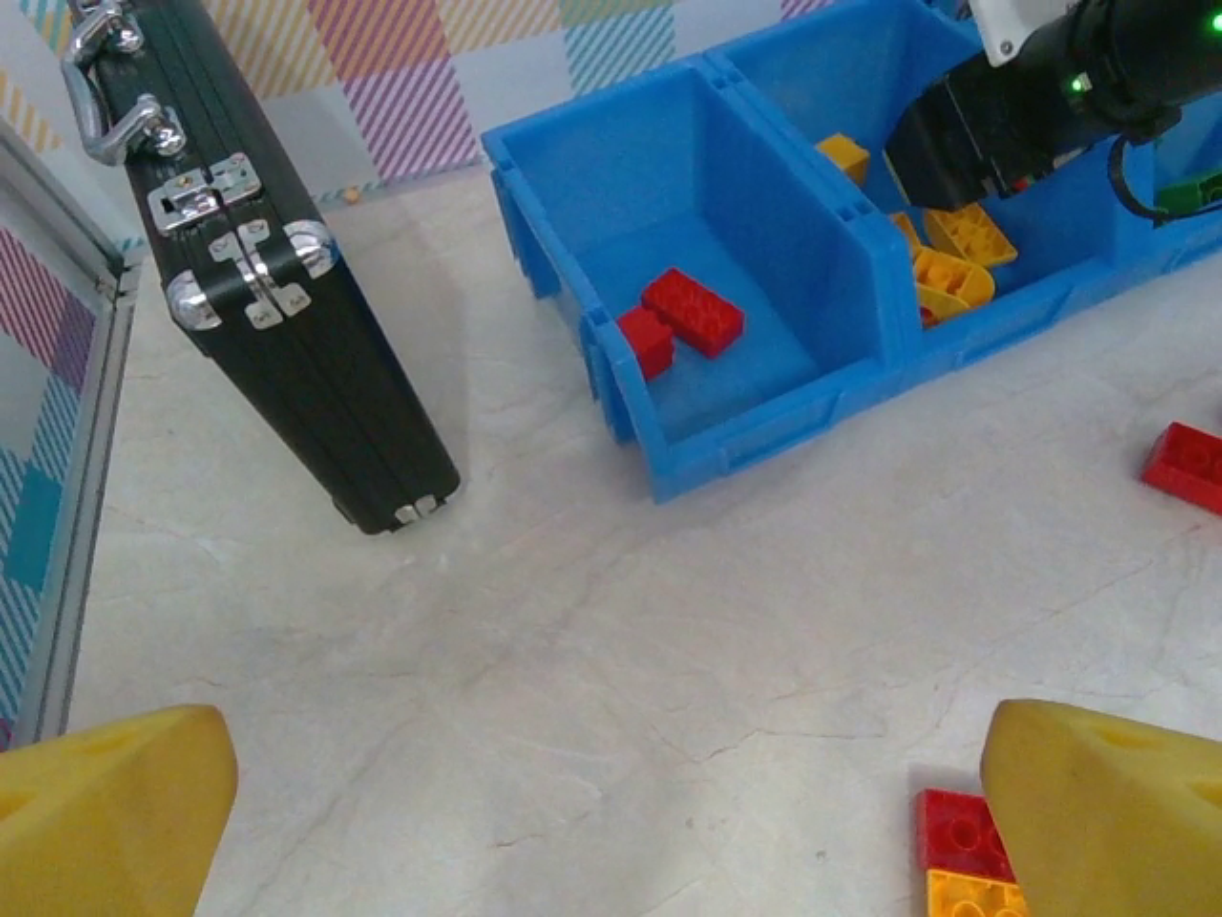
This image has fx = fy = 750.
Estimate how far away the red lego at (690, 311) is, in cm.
50.8
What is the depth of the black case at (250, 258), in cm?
26.6
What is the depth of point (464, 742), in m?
0.384
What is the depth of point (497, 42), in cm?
56.8
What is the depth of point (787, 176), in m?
0.418
